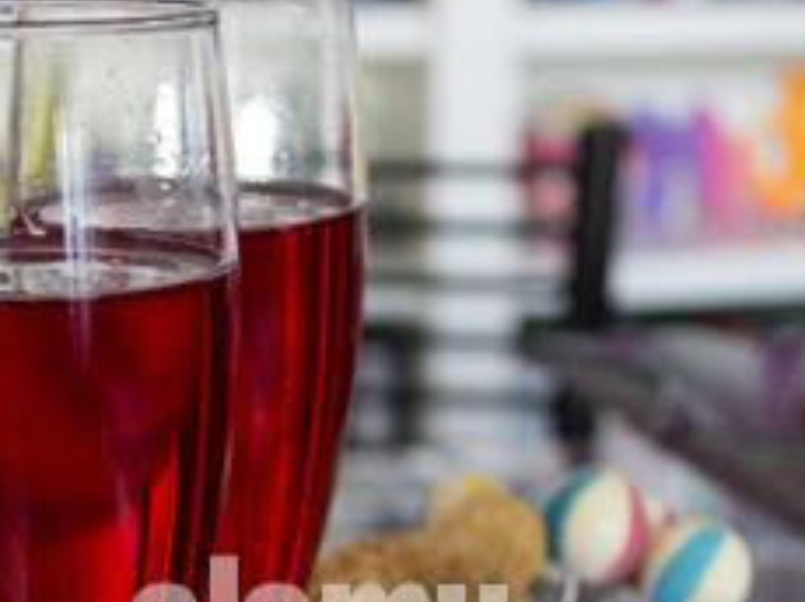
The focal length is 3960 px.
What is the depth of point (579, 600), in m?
0.71
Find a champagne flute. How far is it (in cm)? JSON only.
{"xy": [36, 596], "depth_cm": 54.9}
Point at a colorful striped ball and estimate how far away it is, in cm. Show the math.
Position in the image: (596, 526)
Edges: (586, 470), (610, 582)
Size in pixels = √((610 - 586)² + (582 - 470)²) = 115 px
Actual size ≈ 2.0 cm
Depth = focal length · actual size / size in pixels = 3960 · 2.0 / 115 = 68.9 cm
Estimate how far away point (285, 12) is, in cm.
62.5
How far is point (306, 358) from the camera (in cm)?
61.7
